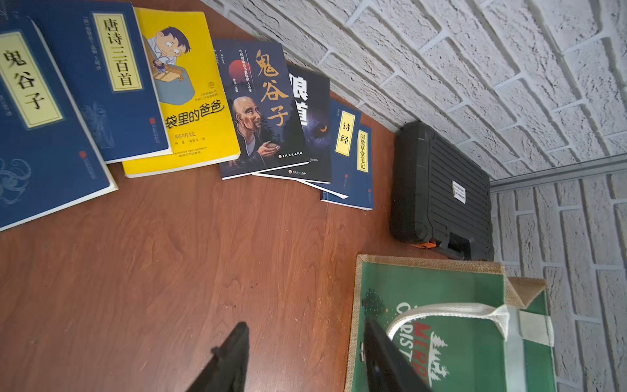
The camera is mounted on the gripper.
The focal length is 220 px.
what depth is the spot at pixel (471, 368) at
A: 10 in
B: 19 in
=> A
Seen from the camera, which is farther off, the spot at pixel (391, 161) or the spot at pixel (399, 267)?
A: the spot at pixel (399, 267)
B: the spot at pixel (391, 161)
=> B
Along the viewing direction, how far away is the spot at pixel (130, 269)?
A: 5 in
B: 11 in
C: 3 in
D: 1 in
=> B
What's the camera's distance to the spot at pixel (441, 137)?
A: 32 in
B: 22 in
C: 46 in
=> B
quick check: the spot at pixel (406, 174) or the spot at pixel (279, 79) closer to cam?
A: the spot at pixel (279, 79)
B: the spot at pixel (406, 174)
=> A
